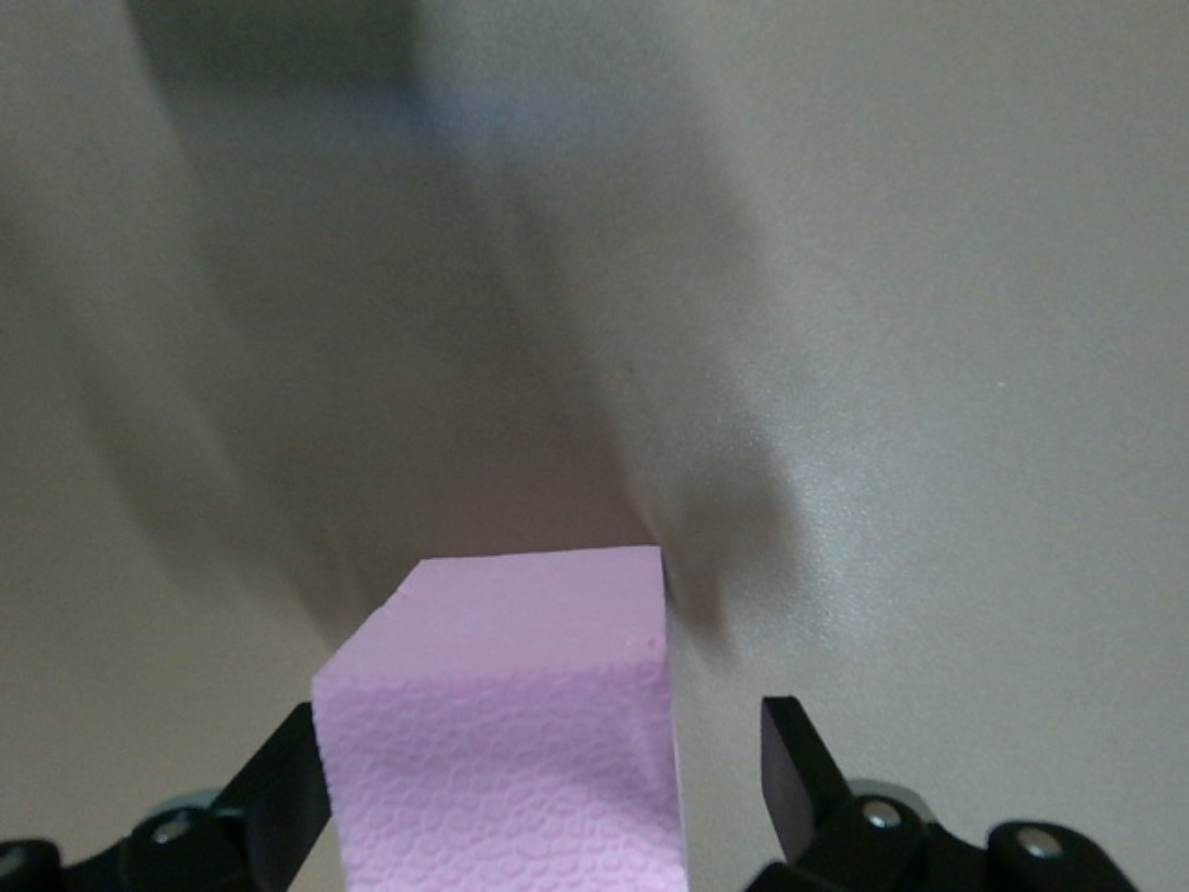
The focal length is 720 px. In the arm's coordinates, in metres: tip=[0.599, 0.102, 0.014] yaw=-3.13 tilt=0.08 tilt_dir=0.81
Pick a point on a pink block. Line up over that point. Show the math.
Pink block: pixel (511, 725)
Spot straight below the gripper: (551, 710)
Gap right in the picture ~ -0.001 m
Gap up in the picture ~ 0.024 m, ignoring height (the point only appears below the landing spot because of the viewpoint)
Picture right, in the arm's axes = (cos(yaw), sin(yaw)) = (cos(-3.13), sin(-3.13)) = (-1.000, -0.012)
Picture up, in the arm's axes = (-sin(yaw), cos(yaw)) = (0.012, -1.000)
Move = gap right * picture right + gap up * picture up = -0.001 * (-1.000, -0.012) + 0.024 * (0.012, -1.000) = (0.001, -0.024) m
Goal = tip + move = (0.599, 0.102) + (0.001, -0.024) = (0.600, 0.078) m
Length of the move = sqrt(0.001**2 + (-0.024)**2) = 0.024 m
Lined up before the move (within 0.02 m)? 0.024 >= 0.02, so no
